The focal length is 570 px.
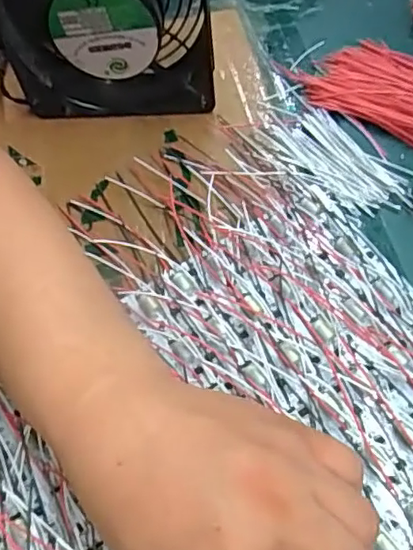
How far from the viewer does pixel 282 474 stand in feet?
0.636

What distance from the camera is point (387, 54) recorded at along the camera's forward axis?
411mm

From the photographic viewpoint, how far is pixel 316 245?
0.333 m

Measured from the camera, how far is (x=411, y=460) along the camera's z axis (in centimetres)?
26.6

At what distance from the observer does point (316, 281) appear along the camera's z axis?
0.319 m

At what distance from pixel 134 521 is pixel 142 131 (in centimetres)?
27.8

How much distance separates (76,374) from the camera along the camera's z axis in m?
0.227

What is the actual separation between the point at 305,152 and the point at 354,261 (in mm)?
90

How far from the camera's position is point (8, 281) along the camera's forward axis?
24.9cm

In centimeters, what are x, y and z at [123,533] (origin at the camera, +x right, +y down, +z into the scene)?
(-3.0, 9.3, 19.5)

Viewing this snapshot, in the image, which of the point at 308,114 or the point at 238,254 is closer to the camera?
the point at 238,254

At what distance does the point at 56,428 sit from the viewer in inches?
8.72

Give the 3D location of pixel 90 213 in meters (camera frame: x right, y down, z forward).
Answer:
(-0.069, -0.034, 0.366)

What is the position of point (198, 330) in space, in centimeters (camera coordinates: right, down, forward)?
(-0.3, 3.2, 31.0)

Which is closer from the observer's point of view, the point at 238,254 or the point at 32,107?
the point at 238,254

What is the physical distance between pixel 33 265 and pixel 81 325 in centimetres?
3.7

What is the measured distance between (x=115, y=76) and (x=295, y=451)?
27.1cm

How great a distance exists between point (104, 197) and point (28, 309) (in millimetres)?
146

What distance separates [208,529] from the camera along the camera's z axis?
17.8 centimetres

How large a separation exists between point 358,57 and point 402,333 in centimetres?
21.4

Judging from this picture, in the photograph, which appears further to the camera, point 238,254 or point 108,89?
point 108,89
